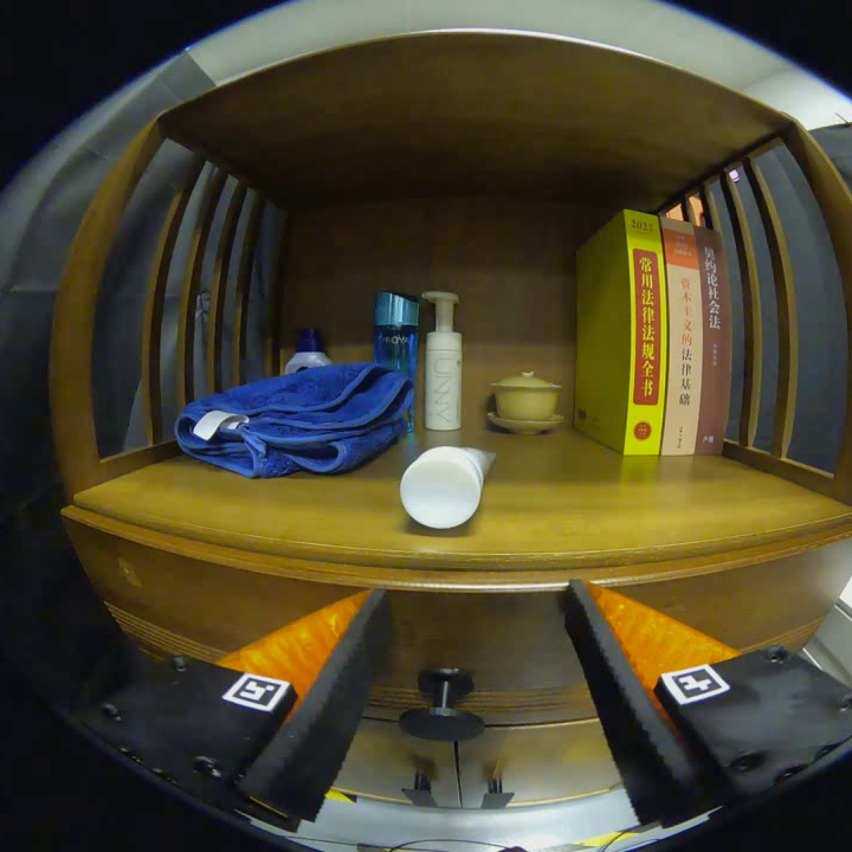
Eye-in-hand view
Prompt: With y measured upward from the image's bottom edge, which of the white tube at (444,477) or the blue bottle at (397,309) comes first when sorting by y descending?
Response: The blue bottle

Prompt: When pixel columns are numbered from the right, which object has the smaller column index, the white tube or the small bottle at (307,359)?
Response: The white tube

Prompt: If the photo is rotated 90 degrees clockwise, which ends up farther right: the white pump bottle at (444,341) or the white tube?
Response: The white pump bottle

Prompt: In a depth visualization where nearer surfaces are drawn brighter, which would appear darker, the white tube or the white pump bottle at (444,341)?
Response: The white pump bottle

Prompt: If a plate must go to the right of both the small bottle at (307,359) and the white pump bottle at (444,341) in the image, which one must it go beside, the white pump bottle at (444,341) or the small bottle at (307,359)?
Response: The white pump bottle

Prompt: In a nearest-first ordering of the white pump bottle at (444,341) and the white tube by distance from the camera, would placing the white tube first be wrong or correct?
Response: Correct

